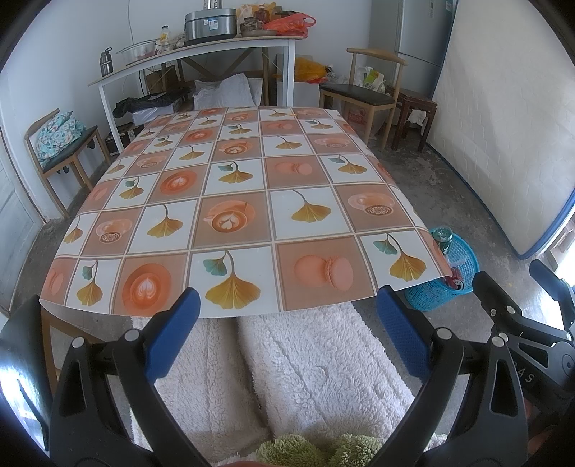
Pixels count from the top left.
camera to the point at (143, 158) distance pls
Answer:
39.6 centimeters.
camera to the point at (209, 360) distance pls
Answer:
18.9 centimeters.
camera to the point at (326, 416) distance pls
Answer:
15.2 centimeters.
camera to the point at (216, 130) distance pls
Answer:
48.2 centimeters.
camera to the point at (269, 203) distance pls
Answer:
29.4 centimeters.
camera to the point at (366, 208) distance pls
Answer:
28.9 centimeters.
